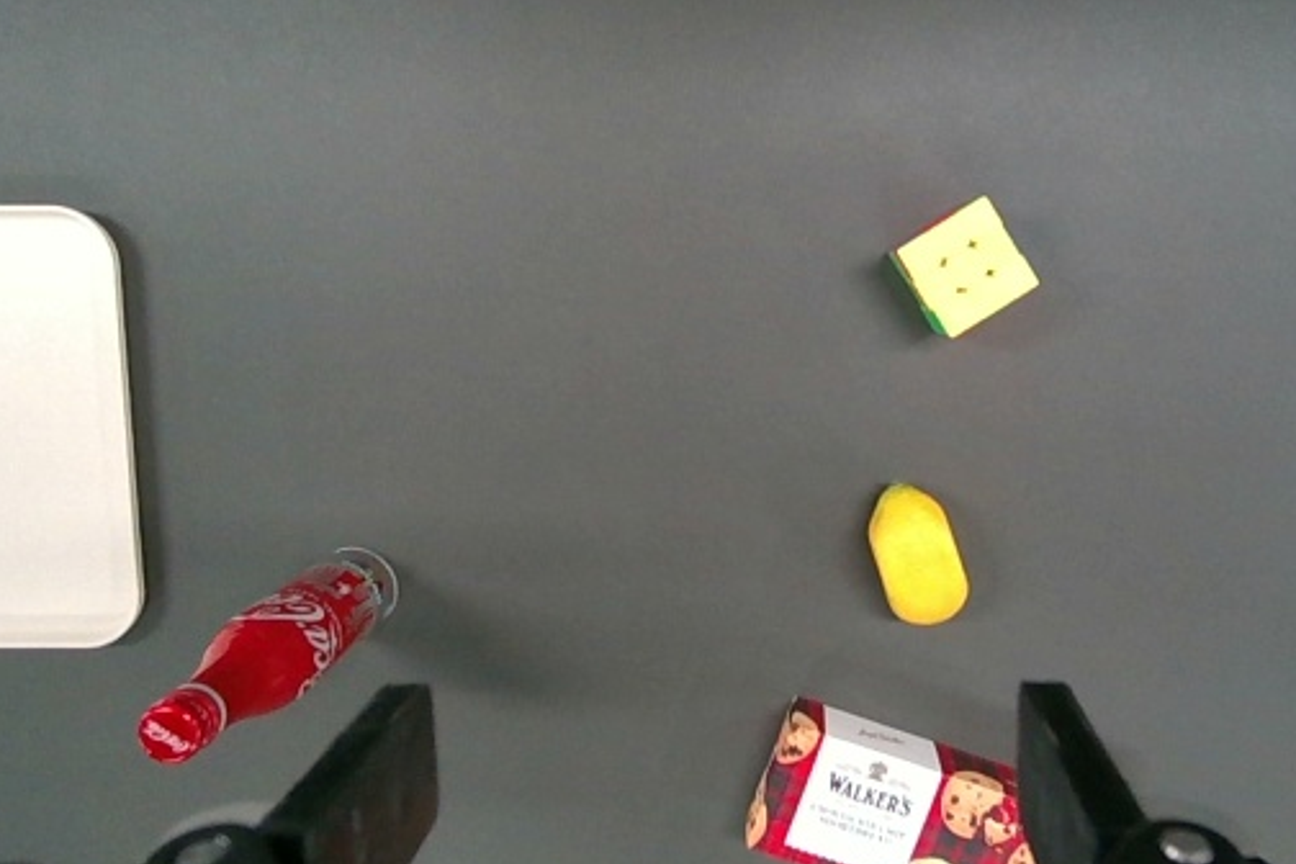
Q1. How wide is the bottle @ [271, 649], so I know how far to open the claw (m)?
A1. Around 0.049 m, I'd say.

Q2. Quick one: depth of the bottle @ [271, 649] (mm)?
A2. Approximately 484 mm.

